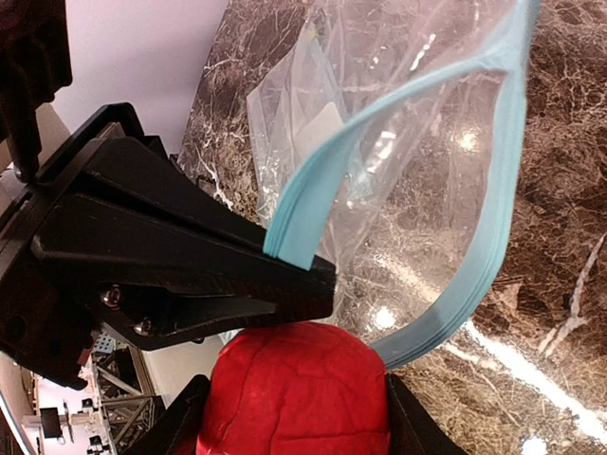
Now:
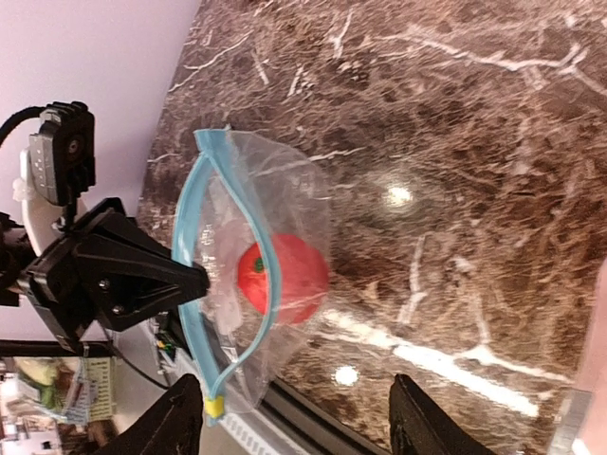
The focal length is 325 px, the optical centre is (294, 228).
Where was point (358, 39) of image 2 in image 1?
out of view
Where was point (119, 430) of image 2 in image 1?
[146, 361]
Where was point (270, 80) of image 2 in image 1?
out of view
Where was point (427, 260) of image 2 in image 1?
[602, 273]
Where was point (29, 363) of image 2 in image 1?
hidden
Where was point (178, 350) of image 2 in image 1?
hidden
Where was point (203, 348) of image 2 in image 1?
hidden
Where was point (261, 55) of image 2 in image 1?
out of view
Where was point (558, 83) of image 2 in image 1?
out of view
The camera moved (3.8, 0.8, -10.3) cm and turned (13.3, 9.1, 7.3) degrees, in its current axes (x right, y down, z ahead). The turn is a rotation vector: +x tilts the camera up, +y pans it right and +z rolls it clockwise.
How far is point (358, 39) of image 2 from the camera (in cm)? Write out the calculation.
Same point in image 1: out of view, so can't triangulate
Estimated depth ≈ 29.6 cm
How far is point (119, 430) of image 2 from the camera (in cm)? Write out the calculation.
Same point in image 1: (146, 361)
Lens distortion: too large to triangulate
Estimated depth ≈ 68.4 cm
